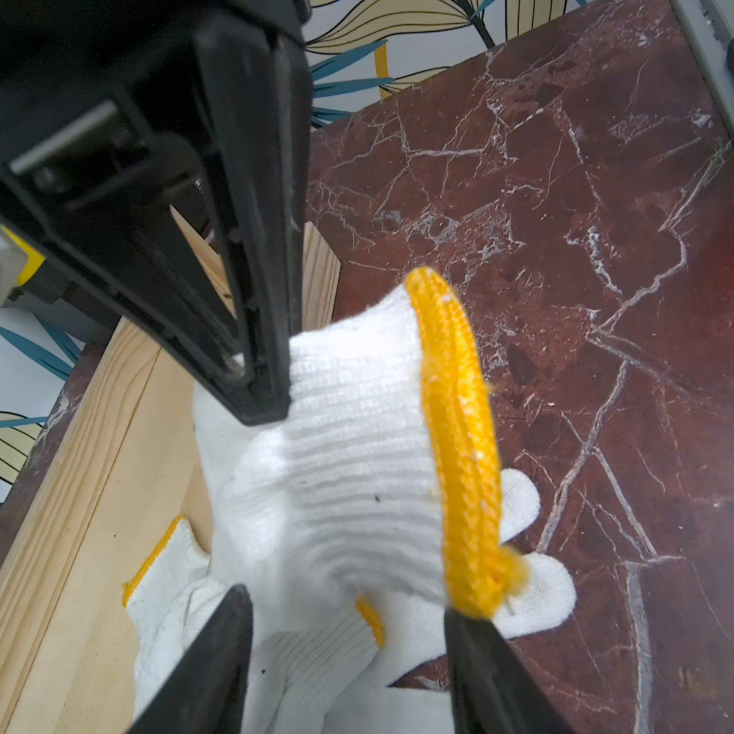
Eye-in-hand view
Relative to my fingers, the raised cuff at column 451, row 446 is on my right.
In the tool frame, the up-or-down offset from the tool line to the raised cuff at column 451, row 446 is 4.3 centimeters up.
